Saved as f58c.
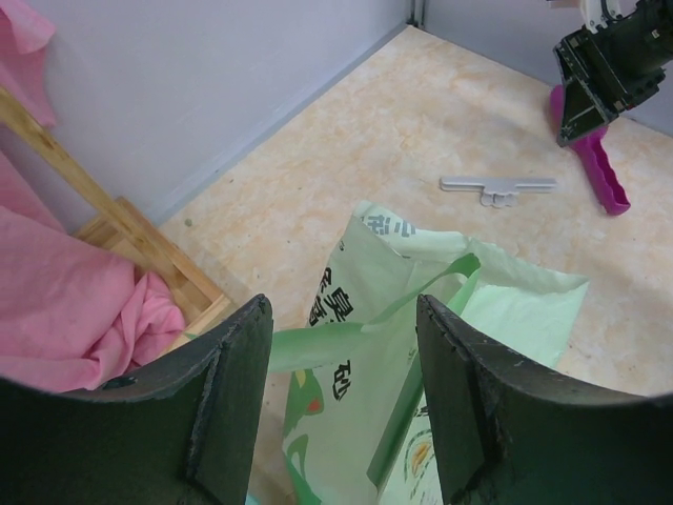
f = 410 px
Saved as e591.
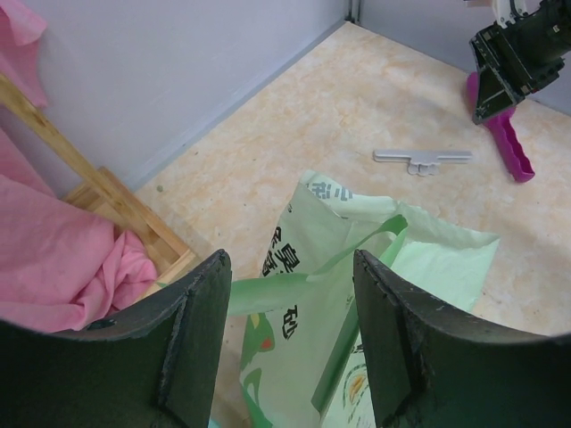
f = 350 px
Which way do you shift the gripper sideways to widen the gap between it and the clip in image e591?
left
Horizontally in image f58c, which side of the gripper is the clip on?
right
